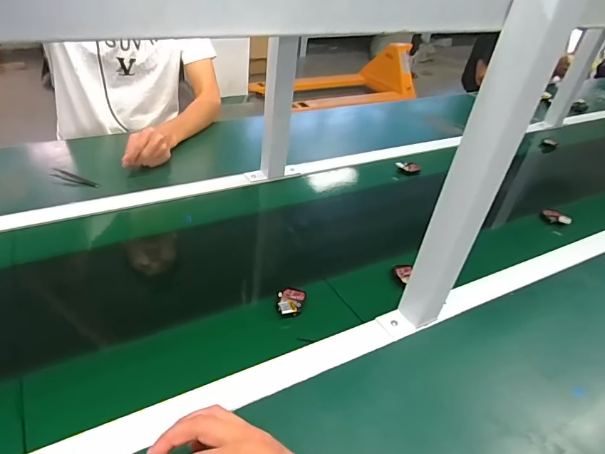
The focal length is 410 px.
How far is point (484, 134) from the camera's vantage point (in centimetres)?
41.3

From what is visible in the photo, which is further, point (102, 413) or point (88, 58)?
point (88, 58)

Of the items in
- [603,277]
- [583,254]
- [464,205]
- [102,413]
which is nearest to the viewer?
[464,205]

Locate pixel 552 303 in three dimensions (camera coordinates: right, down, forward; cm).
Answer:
(35.6, 11.1, 61.4)

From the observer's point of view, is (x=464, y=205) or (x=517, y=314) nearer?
(x=464, y=205)

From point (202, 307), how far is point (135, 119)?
2.260 ft

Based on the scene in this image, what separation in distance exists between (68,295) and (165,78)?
582 millimetres

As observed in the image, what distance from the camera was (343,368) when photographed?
19.72 inches

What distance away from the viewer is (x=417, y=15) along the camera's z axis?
33.1 cm

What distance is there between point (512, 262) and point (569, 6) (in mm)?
610

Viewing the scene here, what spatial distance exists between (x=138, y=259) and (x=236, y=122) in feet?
1.74

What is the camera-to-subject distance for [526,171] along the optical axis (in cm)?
135.0

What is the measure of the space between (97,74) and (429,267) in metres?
0.81

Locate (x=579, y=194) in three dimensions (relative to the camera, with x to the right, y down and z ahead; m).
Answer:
(0.802, -0.094, 1.263)

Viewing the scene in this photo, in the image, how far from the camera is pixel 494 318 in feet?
1.91

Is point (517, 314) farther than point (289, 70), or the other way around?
point (289, 70)

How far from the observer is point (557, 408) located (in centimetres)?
49.8

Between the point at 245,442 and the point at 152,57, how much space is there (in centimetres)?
89.9

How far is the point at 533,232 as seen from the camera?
2.718 feet

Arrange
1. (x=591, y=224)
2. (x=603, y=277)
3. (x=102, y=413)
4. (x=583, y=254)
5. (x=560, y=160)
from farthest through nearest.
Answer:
(x=560, y=160) → (x=583, y=254) → (x=591, y=224) → (x=603, y=277) → (x=102, y=413)

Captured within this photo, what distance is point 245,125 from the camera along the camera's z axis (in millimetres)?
1106

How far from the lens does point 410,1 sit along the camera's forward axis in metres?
0.32

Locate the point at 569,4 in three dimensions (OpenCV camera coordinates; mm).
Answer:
(207, -174, 342)
